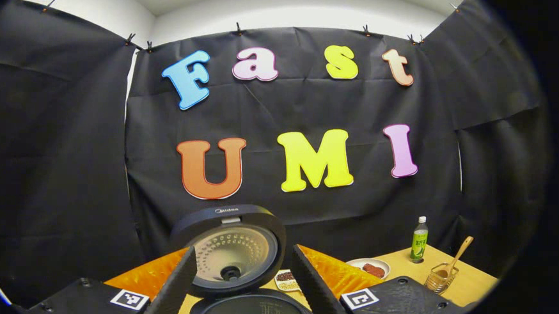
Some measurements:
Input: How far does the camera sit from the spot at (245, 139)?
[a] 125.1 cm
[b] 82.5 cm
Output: b
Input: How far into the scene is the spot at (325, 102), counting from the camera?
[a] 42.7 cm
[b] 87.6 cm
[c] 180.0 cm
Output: b
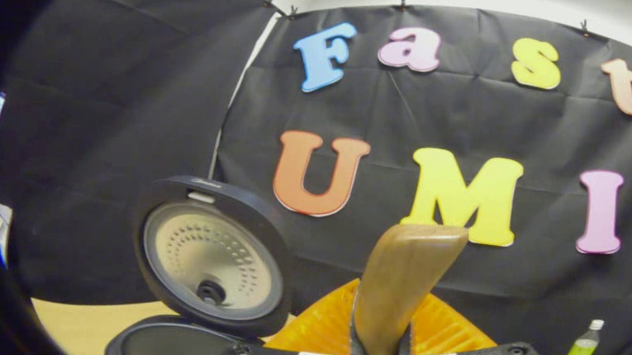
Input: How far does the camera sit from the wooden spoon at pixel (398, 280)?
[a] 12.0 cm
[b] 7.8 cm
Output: b
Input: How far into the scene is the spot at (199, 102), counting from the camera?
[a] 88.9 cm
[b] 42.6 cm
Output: a
